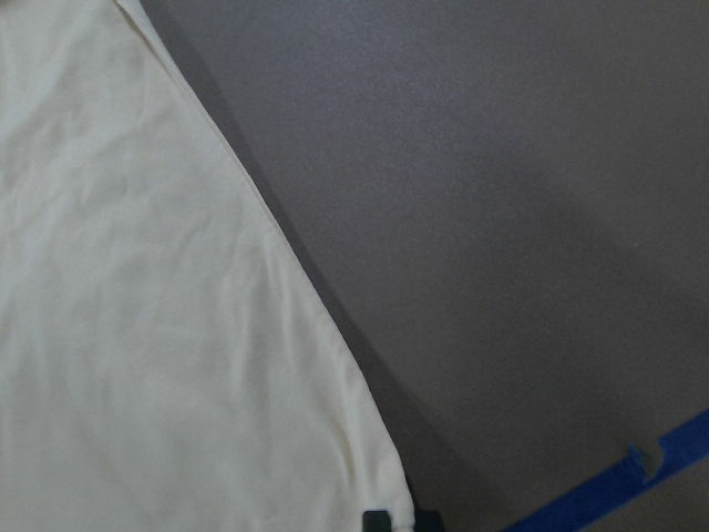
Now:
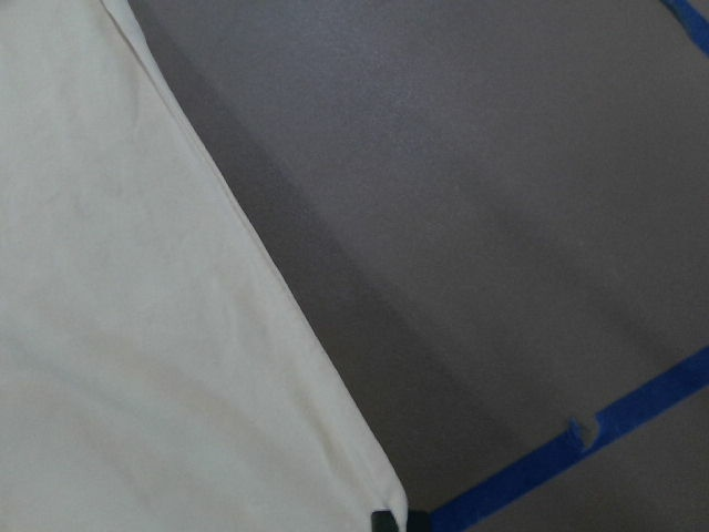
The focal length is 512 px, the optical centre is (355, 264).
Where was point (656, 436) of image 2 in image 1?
out of view
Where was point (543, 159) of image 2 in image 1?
[589, 152]
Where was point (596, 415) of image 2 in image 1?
[659, 440]
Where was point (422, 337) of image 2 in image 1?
[457, 351]
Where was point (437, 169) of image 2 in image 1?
[469, 165]
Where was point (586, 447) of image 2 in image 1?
[648, 476]
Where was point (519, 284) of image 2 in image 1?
[565, 291]
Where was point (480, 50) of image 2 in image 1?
[514, 37]
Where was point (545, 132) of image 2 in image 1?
[590, 123]
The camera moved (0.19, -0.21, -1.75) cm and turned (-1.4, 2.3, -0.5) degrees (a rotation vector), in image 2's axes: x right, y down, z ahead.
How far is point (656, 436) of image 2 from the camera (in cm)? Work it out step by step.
In image 1: out of view, so can't triangulate
Estimated depth ~ 17.0 cm
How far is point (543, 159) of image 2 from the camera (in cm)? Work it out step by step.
In image 1: (589, 152)
Lens distortion: small
With the camera's turn undone = (589, 152) rotated by (1.4, -2.3, 0.5) degrees = (567, 143)
Disparity in x = 567 - 543 = 24 px
Pixels from centre = 567 - 355 = 212 px
Depth = (focal length * move right - pixels from centre * move ahead) / disparity = (512 * 0.19 - 212 * (-1.75)) / 24 = (97.28 - (-371)) / 24 = 468.28 / 24 = 19.5 cm
